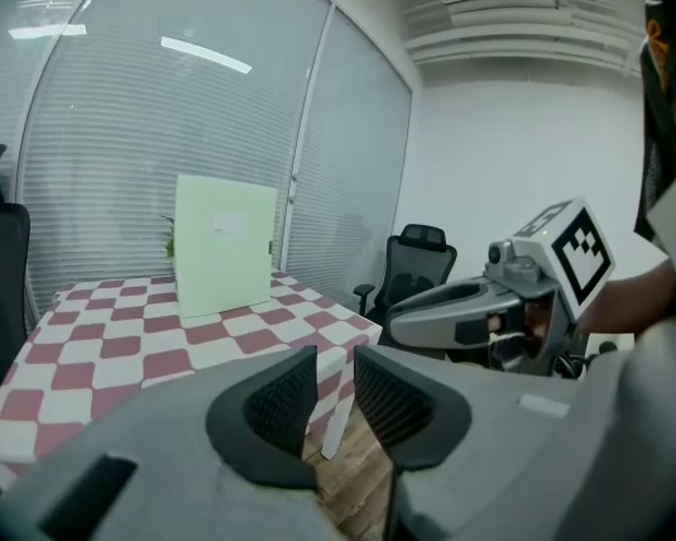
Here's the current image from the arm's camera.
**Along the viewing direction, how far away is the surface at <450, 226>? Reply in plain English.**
Estimated at 143 centimeters.

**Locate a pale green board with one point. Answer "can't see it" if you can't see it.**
<225, 243>

